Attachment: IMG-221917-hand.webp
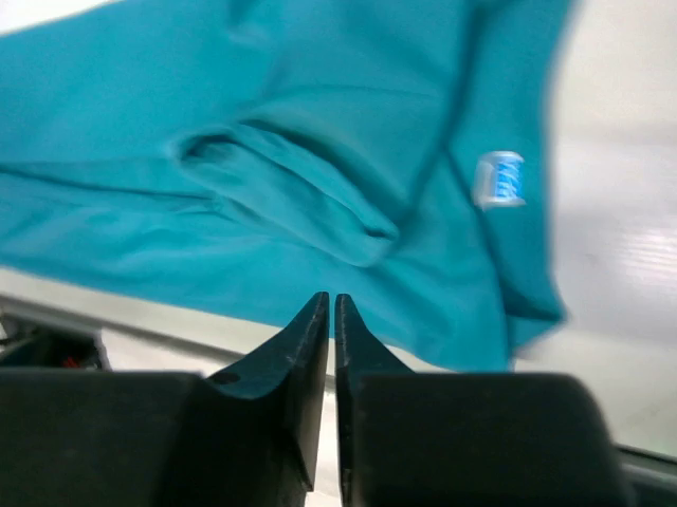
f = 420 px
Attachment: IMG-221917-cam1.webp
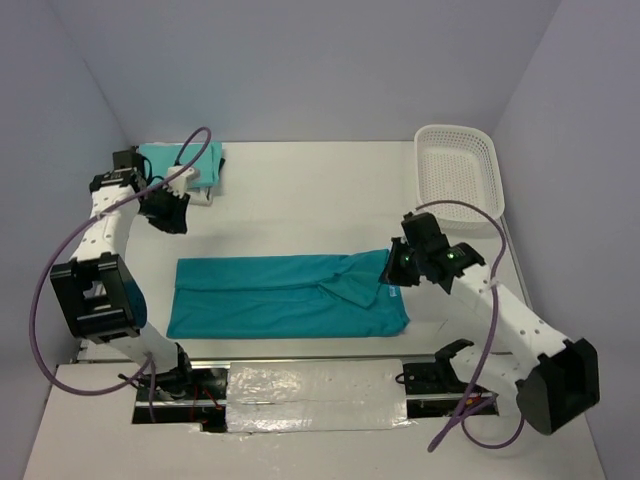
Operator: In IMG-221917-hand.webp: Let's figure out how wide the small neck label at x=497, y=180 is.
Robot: around 2.3 cm
